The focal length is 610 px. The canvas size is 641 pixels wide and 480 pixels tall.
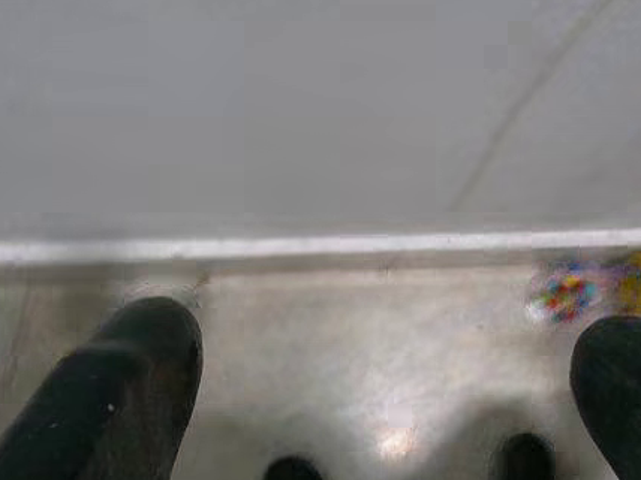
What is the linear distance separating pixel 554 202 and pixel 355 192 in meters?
0.173

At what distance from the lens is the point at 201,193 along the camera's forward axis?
444 mm

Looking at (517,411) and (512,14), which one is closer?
(512,14)

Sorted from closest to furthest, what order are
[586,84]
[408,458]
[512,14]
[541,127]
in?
[512,14]
[586,84]
[541,127]
[408,458]

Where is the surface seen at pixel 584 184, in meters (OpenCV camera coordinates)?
(0.201, -0.042, 0.459)

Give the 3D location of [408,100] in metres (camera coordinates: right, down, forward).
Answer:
(0.045, -0.071, 0.316)

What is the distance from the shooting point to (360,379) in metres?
0.664

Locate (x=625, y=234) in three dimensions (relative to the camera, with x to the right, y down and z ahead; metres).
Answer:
(0.316, -0.006, 0.621)

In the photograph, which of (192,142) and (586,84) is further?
(192,142)

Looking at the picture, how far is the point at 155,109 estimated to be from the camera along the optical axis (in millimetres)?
315

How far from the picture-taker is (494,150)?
1.261 feet

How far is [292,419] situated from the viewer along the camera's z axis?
652 mm

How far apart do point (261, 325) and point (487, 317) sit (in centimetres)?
25.6

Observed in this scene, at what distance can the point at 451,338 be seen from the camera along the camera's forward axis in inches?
26.72

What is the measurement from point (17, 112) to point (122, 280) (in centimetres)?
37.0

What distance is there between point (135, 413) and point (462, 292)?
64.5 centimetres

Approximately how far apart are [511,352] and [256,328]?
0.946ft

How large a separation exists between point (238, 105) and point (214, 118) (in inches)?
0.81

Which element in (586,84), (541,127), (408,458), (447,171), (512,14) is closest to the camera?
(512,14)

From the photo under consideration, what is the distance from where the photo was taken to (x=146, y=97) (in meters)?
0.303

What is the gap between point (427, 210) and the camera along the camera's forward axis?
1.678ft

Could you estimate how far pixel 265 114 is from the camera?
1.068 ft
